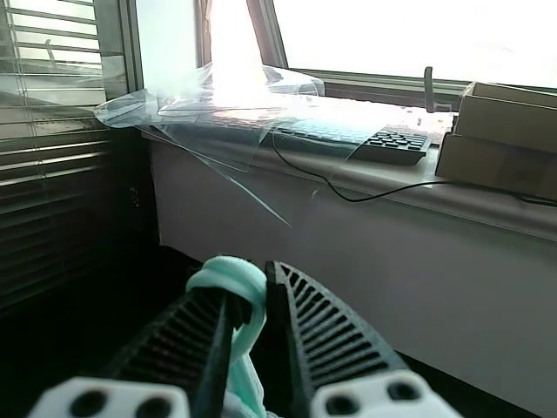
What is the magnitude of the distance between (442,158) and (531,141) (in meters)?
0.083

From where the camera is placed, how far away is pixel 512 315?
42.5 centimetres

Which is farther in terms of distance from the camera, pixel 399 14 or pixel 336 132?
pixel 399 14

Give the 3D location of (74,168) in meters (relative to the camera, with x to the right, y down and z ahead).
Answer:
(-0.346, -0.066, 0.639)

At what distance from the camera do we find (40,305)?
622 mm

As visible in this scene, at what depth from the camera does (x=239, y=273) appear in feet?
0.408

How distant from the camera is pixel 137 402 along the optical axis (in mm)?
75

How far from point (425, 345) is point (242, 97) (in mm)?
446

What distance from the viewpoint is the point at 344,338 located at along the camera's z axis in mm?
98

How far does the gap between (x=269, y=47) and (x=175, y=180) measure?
1.576 feet

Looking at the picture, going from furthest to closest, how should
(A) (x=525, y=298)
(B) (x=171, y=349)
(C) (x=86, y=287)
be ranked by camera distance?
1. (C) (x=86, y=287)
2. (A) (x=525, y=298)
3. (B) (x=171, y=349)

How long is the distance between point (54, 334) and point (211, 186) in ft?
1.010

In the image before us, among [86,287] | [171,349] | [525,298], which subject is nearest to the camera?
[171,349]

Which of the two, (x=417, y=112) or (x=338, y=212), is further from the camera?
(x=417, y=112)

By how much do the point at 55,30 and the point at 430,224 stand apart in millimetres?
576

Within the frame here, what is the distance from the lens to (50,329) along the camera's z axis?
57.2 cm

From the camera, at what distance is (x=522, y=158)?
0.399 metres

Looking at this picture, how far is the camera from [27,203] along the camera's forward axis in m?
0.600

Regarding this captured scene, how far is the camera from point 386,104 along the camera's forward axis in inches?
36.88

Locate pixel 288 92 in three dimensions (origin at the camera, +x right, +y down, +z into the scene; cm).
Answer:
(0.1, -19.4, 65.5)

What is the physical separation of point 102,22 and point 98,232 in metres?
0.345

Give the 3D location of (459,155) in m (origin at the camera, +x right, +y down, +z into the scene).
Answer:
(0.183, -0.058, 0.421)

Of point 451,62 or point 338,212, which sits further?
point 451,62
